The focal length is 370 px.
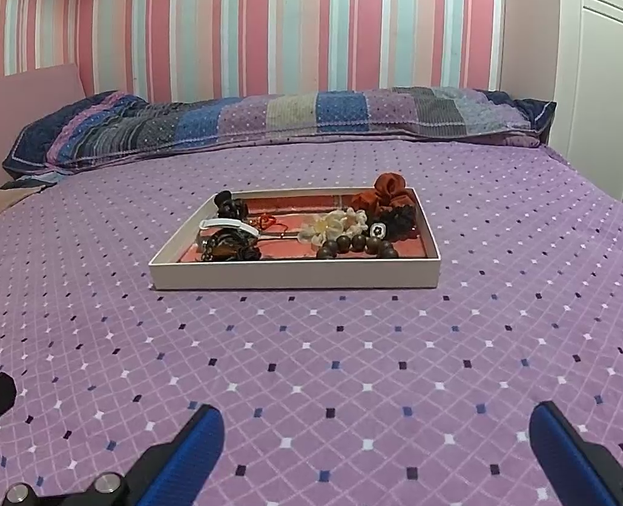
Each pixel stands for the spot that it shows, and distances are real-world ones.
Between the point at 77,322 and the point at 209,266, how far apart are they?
0.177 meters

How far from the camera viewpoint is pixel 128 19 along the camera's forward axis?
1582 millimetres

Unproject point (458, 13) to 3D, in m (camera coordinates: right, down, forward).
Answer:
(0.630, -1.174, 1.413)

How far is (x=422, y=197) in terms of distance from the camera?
620 mm

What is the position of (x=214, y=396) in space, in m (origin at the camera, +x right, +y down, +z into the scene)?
(-0.078, 0.107, 0.267)

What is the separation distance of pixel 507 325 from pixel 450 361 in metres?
0.082

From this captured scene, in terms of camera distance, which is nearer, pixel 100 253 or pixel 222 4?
pixel 100 253

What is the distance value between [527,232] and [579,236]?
9.3 cm

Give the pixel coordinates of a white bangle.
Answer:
(240, 224)

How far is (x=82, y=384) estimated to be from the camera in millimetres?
277

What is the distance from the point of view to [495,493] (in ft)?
0.533

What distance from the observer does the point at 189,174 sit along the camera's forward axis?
3.012 ft

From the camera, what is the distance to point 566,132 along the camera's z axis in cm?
104.1

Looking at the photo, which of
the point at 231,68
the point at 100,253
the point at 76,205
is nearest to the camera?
the point at 100,253

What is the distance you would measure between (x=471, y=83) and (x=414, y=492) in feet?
6.005

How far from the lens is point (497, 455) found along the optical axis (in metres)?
0.187

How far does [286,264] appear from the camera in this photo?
1.267ft

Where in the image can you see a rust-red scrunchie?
(383,189)

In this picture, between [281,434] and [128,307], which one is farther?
[128,307]
